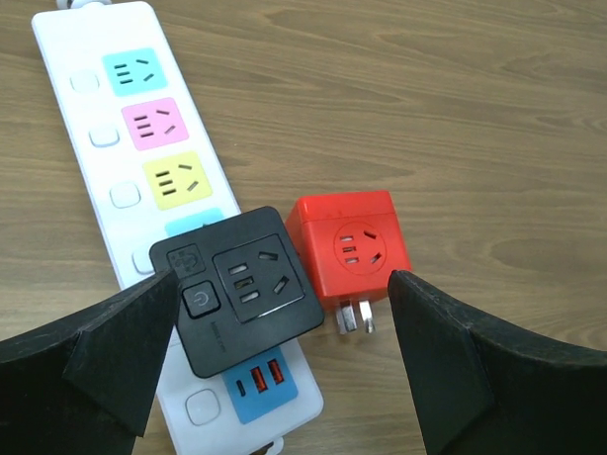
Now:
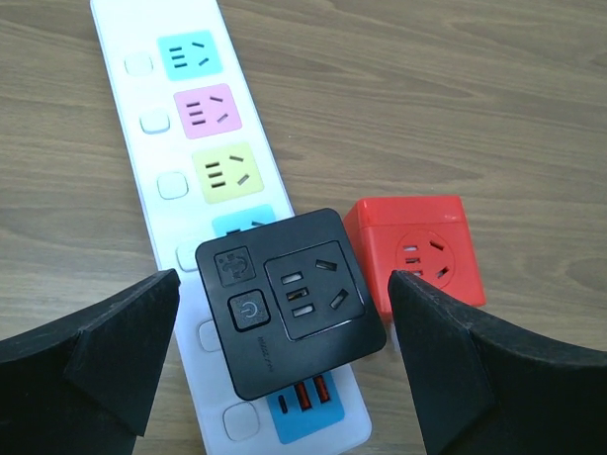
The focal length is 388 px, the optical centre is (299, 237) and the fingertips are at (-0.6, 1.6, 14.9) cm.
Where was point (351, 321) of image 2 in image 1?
[292, 304]
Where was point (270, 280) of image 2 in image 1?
[219, 272]
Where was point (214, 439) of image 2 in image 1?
[178, 425]
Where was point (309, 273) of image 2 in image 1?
[254, 264]
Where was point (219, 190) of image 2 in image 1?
[171, 197]
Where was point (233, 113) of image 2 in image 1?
[180, 124]
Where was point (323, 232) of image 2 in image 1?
[264, 227]
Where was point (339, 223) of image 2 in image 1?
[278, 218]
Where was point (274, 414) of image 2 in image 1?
[233, 397]
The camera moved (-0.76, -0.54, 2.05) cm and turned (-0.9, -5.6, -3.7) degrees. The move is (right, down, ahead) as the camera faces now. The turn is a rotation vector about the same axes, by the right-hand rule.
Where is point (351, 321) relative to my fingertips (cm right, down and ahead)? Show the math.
Match in image 1: (292, 304)
Lens distortion: small
With the camera's turn undone = (292, 304) rotated by (0.9, 5.6, 3.7) degrees = (326, 299)
Parallax in x = 326 − 351 = -25 px
Pixels from centre = 326 − 299 = 27 px
Depth = (focal length × move right − pixels from centre × move ahead) / parallax = (388 × (-0.76) − 27 × 2.05) / (-25) = (-294.88 − 55.35) / (-25) = -350.23 / (-25) = 14.0 cm
Right of the camera = (x − centre x) × depth / focal length = (351 − 299) × 14.0 / 388 = 1.9 cm
Down from the camera = (y − centre y) × depth / focal length = (321 − 237) × 14.0 / 388 = 3.0 cm
From the fingertips = (right, down, depth) − fingertips = (1.9, 3.0, 14.0) − (-0.6, 1.6, 14.9) = (2.5, 1.4, -0.9) cm
Is that point where the fingertips would close? maybe
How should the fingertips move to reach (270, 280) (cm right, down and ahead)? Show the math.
Match in image 1: (219, 272)
Lens distortion: small
With the camera's turn undone = (219, 272) rotated by (0.9, 5.6, 3.7) degrees = (256, 261)
Parallax in y = 261 − 280 = -19 px
Pixels from centre = 261 − 237 = 24 px
Depth = (focal length × move down − pixels from centre × move ahead) / parallax = (388 × (-0.54) − 24 × 2.05) / (-19) = (-209.52 − 49.2) / (-19) = -258.72 / (-19) = 13.6 cm
Right of the camera = (x − centre x) × depth / focal length = (270 − 299) × 13.6 / 388 = -1.0 cm
Down from the camera = (y − centre y) × depth / focal length = (280 − 237) × 13.6 / 388 = 1.5 cm
From the fingertips = (right, down, depth) − fingertips = (-1.0, 1.5, 13.6) − (-0.6, 1.6, 14.9) = (-0.4, -0.1, -1.3) cm
Is that point where the fingertips would close? maybe
